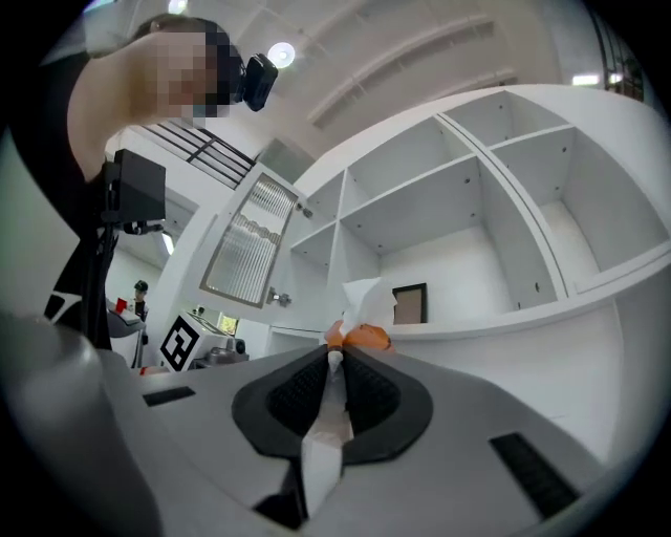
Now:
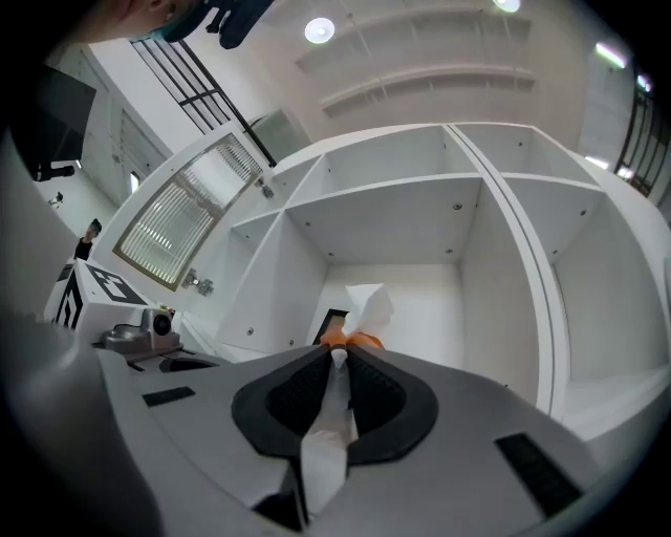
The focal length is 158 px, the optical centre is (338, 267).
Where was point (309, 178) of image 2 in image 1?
[345, 193]
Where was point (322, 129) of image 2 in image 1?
[320, 144]
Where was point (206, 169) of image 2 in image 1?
[255, 207]
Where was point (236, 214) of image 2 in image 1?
[291, 237]
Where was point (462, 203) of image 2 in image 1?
[470, 177]
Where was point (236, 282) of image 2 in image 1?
[305, 291]
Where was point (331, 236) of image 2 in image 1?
[378, 231]
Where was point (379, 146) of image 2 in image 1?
[389, 149]
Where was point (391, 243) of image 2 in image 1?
[426, 223]
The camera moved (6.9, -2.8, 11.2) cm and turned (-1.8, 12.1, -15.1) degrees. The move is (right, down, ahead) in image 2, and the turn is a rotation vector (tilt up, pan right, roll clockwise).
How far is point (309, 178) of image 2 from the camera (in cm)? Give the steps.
Match in image 1: (345, 193)
Lens distortion: too large to triangulate
Depth ~ 42.9 cm
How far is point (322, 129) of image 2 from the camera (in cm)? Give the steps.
Match in image 1: (320, 144)
Lens distortion: too large to triangulate
Depth ~ 285.1 cm
